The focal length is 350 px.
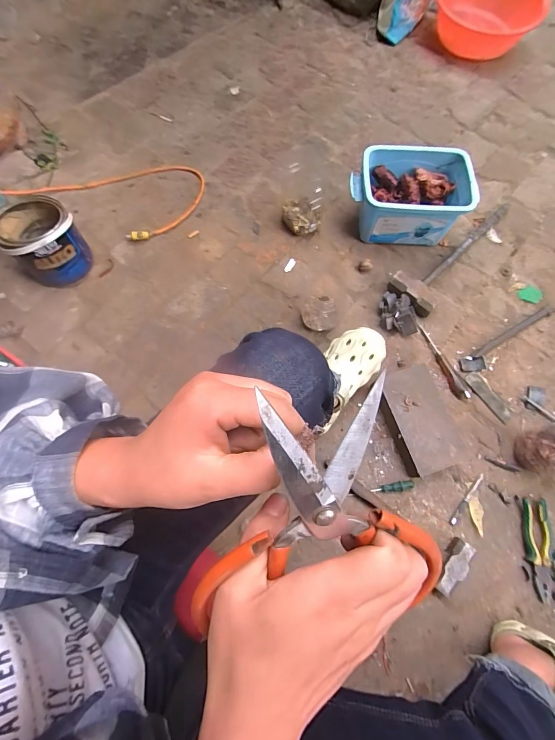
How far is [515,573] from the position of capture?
0.66m

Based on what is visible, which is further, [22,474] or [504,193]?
[504,193]

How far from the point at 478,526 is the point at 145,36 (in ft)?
5.97

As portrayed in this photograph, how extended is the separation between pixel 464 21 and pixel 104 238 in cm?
121.7

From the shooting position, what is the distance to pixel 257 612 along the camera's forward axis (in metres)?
0.18

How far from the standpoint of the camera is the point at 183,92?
115.5cm

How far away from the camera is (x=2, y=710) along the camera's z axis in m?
0.18

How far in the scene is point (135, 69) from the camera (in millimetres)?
1181

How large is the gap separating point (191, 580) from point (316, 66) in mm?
1449

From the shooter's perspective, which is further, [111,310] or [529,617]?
[111,310]

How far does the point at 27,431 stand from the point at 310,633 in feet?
0.78

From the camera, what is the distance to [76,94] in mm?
1185

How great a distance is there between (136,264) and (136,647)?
84.0 centimetres

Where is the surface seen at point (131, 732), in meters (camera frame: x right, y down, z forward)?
(-0.118, 0.294, 0.283)

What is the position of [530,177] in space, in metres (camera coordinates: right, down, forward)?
(0.692, -0.525, 0.957)

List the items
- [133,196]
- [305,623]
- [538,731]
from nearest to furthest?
[305,623] < [538,731] < [133,196]

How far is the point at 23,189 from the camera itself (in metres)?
1.01

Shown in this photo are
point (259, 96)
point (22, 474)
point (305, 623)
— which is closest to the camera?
point (305, 623)

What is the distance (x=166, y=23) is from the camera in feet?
4.01

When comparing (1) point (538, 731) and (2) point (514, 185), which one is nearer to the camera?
(1) point (538, 731)

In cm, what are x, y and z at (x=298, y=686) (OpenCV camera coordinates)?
(1.1, 15.8, 17.5)

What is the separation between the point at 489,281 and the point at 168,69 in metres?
1.22

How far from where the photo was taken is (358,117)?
106.2 centimetres
